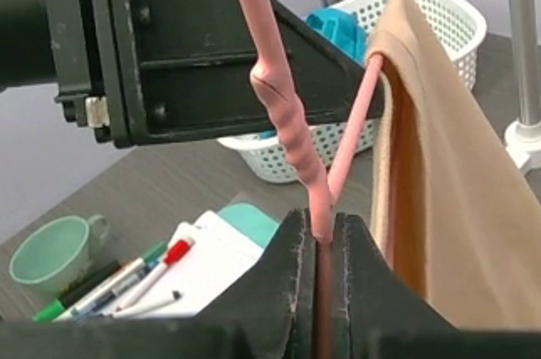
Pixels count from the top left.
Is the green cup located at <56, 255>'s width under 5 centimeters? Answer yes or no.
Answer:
No.
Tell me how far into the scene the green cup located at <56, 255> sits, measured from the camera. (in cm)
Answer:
74.0 centimeters.
